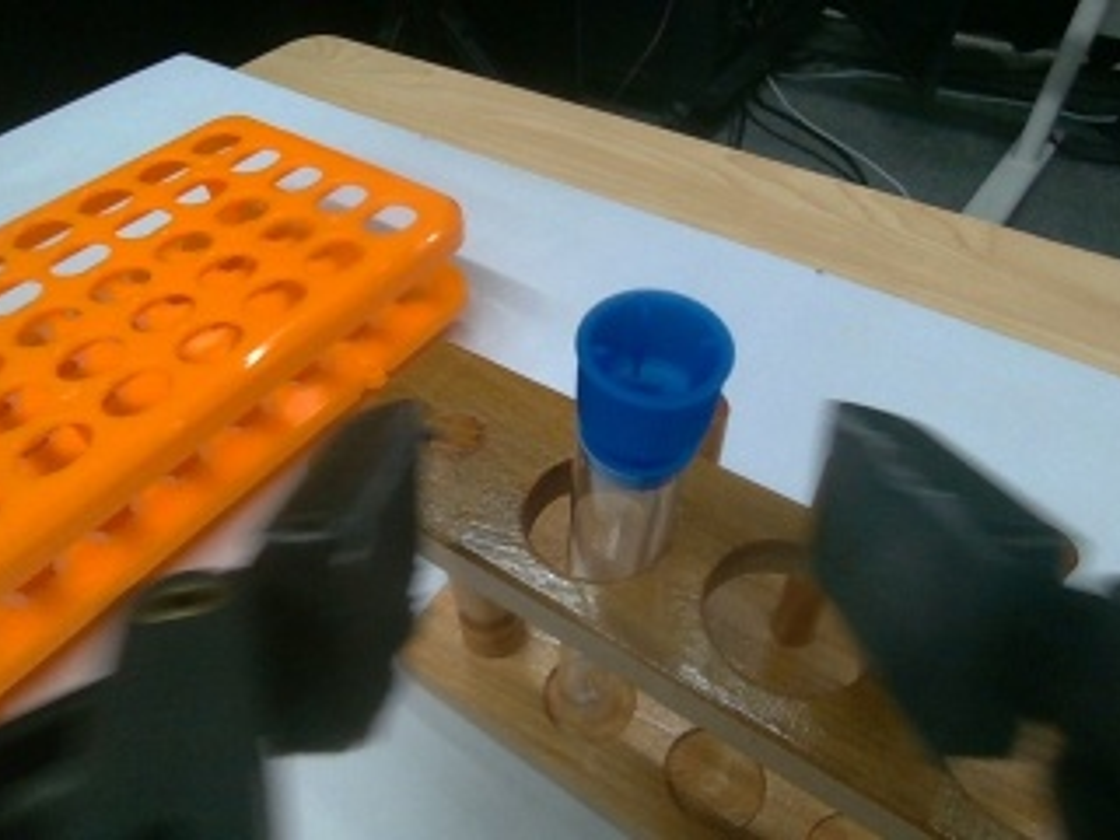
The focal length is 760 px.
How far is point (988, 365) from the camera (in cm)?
24.4
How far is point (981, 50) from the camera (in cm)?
179.0
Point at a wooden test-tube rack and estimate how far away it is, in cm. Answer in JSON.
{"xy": [764, 747], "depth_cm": 9.3}
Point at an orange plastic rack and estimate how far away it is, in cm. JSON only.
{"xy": [64, 390], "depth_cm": 19.2}
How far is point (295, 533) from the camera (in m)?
0.067
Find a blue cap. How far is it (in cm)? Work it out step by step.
Pixel: (656, 351)
Edge pixels: (656, 292), (656, 484)
Apparent size = 484 - 292 = 192 px
Real size ~ 2.2 cm
Distance from the camera = focal length * real size / apparent size = 760 * 2.2 / 192 = 8.7 cm
